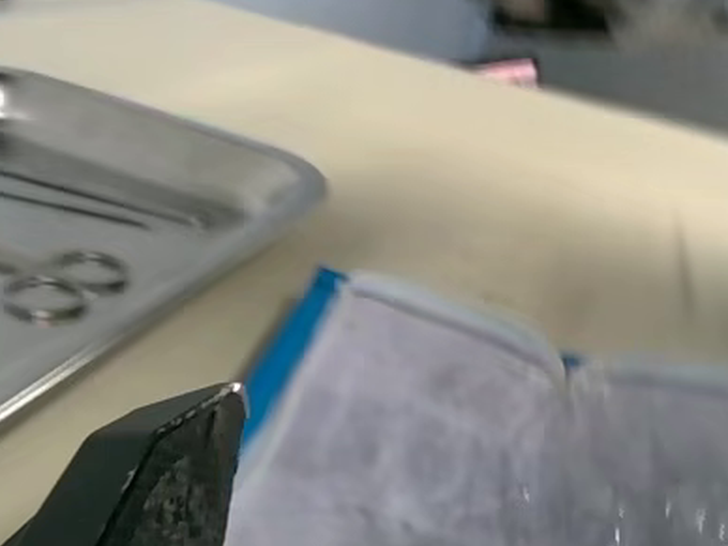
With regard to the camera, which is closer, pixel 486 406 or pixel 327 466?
pixel 327 466

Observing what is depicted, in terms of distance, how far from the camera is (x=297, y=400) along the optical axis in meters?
0.221

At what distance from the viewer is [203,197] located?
0.353 meters

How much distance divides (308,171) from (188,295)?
4.29 inches

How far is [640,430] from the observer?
0.759 ft

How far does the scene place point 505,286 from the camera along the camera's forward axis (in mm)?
321

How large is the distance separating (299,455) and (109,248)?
140 mm

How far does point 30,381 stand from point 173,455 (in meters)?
0.142

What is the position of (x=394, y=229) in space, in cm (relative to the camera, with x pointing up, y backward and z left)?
(2.0, -35.4, -1.5)

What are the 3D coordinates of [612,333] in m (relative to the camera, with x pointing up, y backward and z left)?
(-0.025, -0.299, -0.103)

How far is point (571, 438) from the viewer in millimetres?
223

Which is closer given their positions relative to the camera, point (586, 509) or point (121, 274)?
point (586, 509)

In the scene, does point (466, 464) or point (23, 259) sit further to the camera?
point (23, 259)

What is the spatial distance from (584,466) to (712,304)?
0.171 meters

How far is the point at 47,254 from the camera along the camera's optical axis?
288 mm

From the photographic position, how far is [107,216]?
0.324 meters

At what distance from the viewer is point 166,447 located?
75 mm

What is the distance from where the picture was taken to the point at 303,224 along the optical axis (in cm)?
34.1

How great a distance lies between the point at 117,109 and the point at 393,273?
161 mm

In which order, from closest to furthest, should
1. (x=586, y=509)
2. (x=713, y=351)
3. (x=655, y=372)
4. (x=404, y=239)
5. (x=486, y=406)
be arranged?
(x=586, y=509) < (x=486, y=406) < (x=655, y=372) < (x=713, y=351) < (x=404, y=239)

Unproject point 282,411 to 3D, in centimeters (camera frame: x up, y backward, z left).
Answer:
(-4.0, -21.5, 2.4)

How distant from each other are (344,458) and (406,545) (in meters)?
0.033

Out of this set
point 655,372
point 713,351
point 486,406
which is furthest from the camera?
point 713,351
